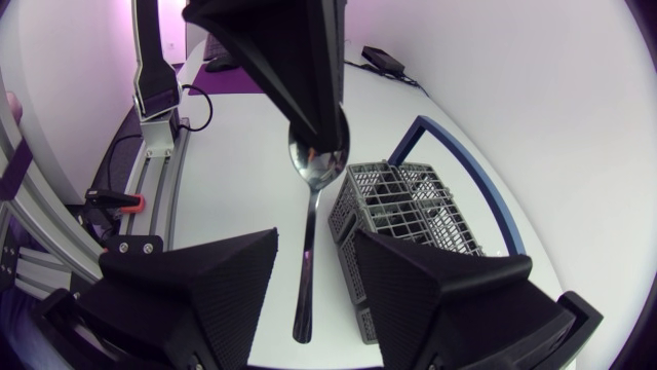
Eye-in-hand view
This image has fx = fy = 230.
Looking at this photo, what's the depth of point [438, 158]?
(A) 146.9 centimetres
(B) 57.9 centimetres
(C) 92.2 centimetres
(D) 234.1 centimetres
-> B
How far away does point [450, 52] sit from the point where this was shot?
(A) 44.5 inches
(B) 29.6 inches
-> B
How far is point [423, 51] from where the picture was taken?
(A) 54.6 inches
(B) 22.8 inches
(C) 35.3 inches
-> C
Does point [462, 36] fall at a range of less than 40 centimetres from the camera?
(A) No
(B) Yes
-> A
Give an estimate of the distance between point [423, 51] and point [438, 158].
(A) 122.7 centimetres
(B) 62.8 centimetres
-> B
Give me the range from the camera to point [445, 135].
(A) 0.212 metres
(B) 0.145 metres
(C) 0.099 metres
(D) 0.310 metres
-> A
